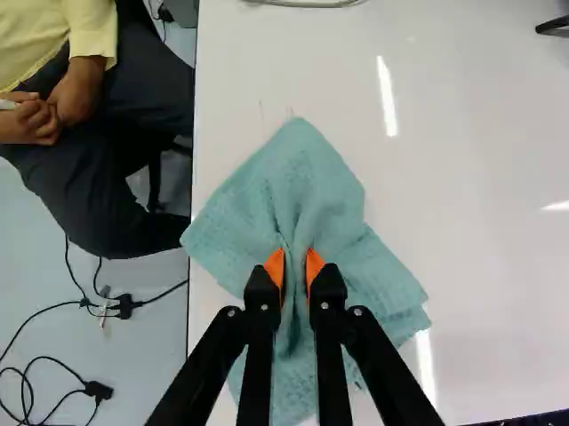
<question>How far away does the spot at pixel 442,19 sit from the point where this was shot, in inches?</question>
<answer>about 10.4 inches</answer>
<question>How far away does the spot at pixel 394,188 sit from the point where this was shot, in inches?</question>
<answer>about 8.7 inches</answer>
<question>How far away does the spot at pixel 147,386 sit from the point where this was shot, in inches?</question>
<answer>about 36.2 inches</answer>
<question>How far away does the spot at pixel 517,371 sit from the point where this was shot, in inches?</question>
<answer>about 7.1 inches</answer>
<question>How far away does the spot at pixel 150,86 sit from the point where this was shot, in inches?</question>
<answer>about 18.5 inches</answer>
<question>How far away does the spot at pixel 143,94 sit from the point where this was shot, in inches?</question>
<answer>about 18.7 inches</answer>
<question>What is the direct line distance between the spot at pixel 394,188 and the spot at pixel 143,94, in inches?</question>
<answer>about 22.4 inches</answer>
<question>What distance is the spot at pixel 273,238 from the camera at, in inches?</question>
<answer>about 7.2 inches</answer>
